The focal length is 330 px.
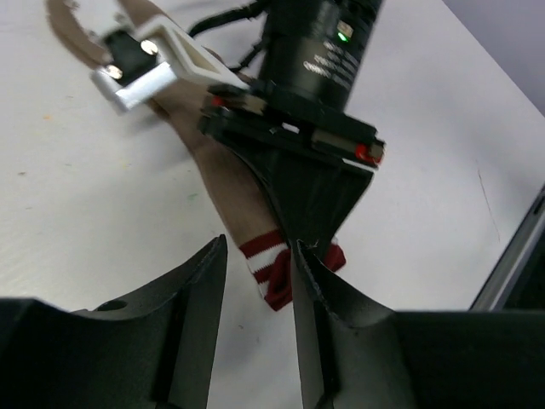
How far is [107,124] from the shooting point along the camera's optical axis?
0.776 ft

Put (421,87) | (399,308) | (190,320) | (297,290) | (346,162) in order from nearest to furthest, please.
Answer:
(190,320), (297,290), (346,162), (399,308), (421,87)

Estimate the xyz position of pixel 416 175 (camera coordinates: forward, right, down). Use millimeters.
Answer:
(342, 150, -33)

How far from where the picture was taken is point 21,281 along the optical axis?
0.183 metres

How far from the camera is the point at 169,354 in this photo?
7.0 cm

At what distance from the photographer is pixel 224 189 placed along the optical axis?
0.245 metres

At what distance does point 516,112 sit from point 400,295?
14.93 inches

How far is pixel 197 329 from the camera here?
0.315 ft

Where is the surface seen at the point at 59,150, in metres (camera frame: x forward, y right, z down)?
(0.217, -0.139, -0.037)

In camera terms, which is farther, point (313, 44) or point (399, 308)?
point (399, 308)

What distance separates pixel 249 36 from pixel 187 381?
1.054ft

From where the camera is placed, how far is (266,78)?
7.26 inches

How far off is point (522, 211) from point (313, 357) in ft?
1.407

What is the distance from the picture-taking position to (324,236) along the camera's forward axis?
0.711 feet

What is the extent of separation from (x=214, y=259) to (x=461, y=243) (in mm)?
297

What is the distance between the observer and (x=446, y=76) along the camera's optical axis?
1.441 feet

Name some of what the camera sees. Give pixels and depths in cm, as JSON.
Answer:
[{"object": "white tabletop", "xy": [77, 205], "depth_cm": 20.9}, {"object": "tan-brown sock", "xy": [224, 184], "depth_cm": 24.6}]

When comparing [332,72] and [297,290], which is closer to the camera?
[297,290]
